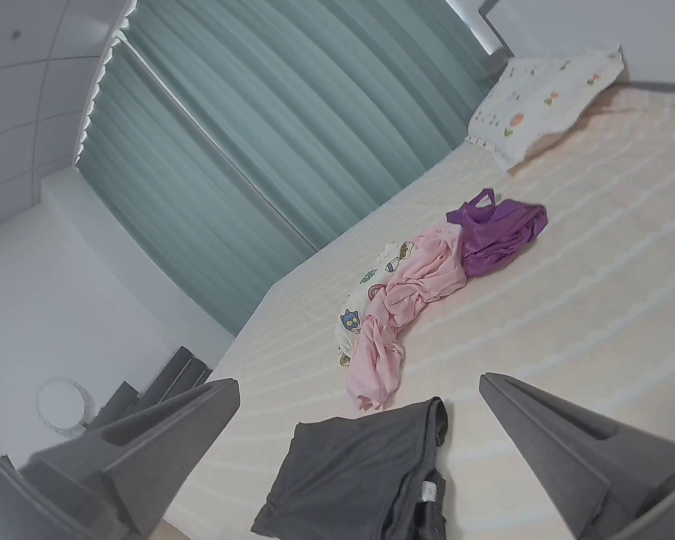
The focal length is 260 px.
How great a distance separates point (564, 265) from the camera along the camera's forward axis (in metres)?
0.305

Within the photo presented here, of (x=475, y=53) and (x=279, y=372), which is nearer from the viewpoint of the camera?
(x=279, y=372)

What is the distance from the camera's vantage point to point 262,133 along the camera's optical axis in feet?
5.292

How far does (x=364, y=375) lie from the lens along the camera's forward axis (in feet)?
1.347

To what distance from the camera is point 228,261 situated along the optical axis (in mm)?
2309

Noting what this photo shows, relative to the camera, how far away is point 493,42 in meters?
0.908

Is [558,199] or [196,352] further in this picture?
[196,352]

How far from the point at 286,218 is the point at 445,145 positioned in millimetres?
1202

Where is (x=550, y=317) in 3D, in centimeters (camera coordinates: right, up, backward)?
(27.2, -6.5, -27.9)

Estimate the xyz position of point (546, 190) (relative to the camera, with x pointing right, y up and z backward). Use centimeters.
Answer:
(42.7, 15.8, -43.3)

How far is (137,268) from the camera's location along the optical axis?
2383 mm

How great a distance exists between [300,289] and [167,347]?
81.71 inches

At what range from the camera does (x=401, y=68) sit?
122.6cm

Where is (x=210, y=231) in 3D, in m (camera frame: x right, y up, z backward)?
(-1.102, 0.321, -2.167)

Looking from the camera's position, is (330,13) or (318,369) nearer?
(318,369)

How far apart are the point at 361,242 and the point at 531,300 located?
2.781ft

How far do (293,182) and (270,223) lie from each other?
39.8cm

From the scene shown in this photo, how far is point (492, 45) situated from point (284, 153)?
4.632ft

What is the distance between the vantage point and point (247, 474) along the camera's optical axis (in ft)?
1.554

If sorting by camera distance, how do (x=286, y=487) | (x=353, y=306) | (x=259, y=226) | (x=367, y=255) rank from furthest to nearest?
(x=259, y=226) > (x=367, y=255) > (x=353, y=306) > (x=286, y=487)

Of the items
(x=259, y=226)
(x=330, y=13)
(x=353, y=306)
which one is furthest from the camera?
(x=259, y=226)

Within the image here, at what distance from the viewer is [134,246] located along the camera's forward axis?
2.447 m

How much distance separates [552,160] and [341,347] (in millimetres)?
646
